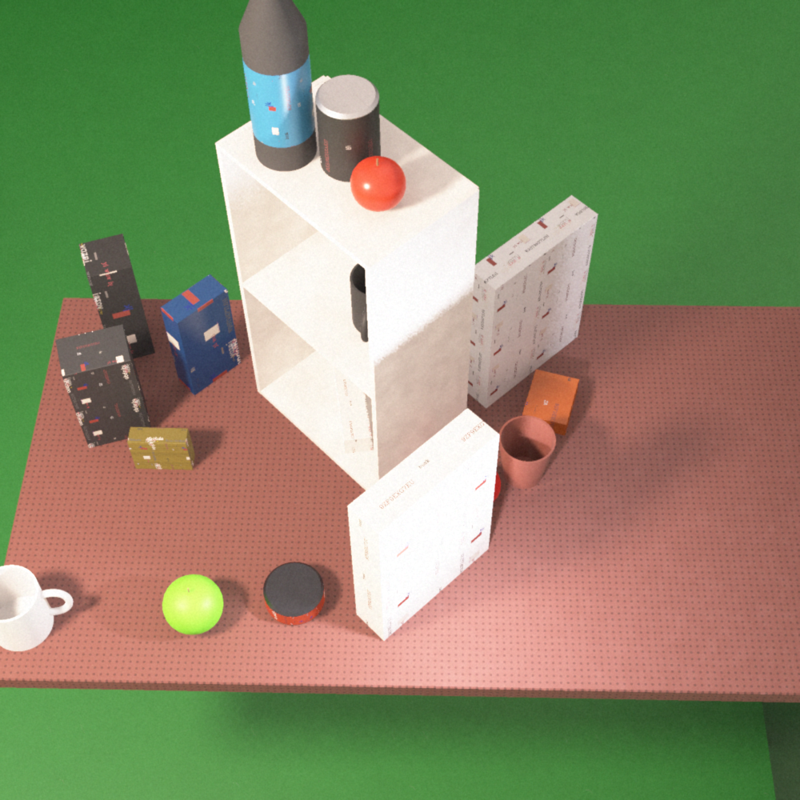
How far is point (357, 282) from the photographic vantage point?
5.745 ft

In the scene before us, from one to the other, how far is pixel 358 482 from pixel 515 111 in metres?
1.844

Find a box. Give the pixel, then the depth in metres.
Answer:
(423,523), 1.637 metres

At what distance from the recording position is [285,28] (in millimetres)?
1423

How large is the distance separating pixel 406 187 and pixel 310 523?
0.591 m

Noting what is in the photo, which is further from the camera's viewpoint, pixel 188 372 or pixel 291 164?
pixel 188 372

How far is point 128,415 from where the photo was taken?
195.1 centimetres

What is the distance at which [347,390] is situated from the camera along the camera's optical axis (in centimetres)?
199.1

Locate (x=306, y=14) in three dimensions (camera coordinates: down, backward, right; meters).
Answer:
(-1.113, -3.752, -0.269)

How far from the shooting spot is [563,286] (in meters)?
1.940

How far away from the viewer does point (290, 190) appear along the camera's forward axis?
156.5 cm

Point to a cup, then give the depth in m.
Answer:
(526, 446), 1.951 m

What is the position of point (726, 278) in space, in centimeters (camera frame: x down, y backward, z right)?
(-29.7, -316.7, 79.5)

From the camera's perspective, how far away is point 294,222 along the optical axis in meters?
1.823

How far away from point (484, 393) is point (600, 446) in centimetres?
19.4

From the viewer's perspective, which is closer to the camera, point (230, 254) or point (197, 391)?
point (197, 391)

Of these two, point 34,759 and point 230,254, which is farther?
point 230,254

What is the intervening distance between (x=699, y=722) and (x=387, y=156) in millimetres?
1437

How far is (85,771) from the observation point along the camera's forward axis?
2.478 meters
